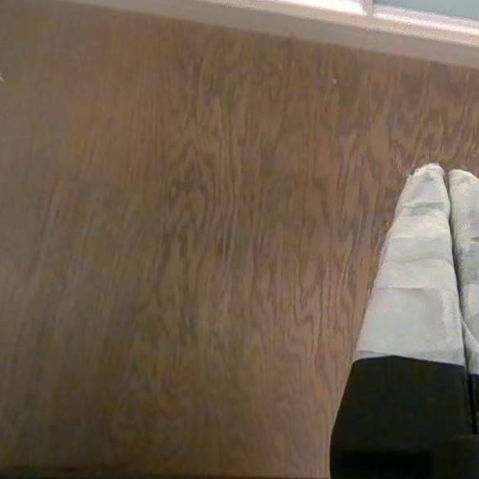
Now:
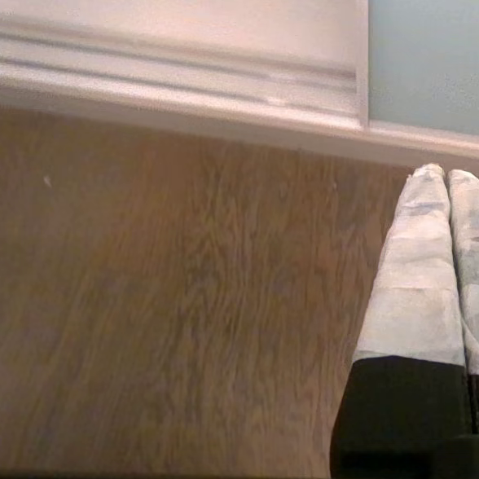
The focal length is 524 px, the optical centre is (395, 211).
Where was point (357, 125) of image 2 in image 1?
[359, 9]
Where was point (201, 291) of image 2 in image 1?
[187, 205]
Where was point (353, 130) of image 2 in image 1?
[354, 16]
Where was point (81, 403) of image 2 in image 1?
[69, 325]
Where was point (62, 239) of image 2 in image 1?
[26, 147]
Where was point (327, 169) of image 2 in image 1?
[325, 62]
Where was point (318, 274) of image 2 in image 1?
[317, 186]
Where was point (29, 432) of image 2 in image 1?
[20, 354]
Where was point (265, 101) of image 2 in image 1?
out of view
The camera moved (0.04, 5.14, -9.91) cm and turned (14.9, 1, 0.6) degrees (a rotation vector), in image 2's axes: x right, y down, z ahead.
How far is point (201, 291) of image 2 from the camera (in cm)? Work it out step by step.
Match in image 1: (187, 205)
Lens distortion: small
Corrected for the turn = (187, 205) rotated by (-14.9, -1, -0.6) degrees = (170, 347)
Shift in y = 347 − 291 = 56 px
Pixels from centre = 347 − 211 = 136 px
Depth = (focal length × move down − pixels from centre × move ahead) / shift = (524 × 5.14 − 136 × (-9.91)) / 56 = (2693.36 − (-1347.76)) / 56 = 4041.12 / 56 = 72.2 cm
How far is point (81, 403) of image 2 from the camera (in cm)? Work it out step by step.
Match in image 1: (69, 325)
Lens distortion: too large to triangulate
Estimated depth ≈ 66.1 cm
